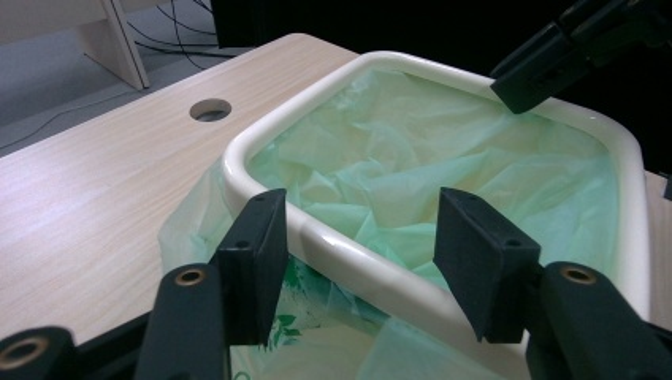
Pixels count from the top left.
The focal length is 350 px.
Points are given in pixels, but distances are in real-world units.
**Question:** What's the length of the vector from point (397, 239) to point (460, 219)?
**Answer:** 9.8 cm.

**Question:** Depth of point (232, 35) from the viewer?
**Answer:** 153.0 cm.

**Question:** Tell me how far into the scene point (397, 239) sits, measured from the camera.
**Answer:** 18.3 cm.

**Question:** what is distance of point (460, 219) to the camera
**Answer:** 8.7 cm.

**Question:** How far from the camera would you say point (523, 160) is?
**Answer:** 19.7 cm.

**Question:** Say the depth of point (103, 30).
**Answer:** 147.2 cm.

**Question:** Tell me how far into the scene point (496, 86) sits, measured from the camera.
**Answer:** 18.8 cm.

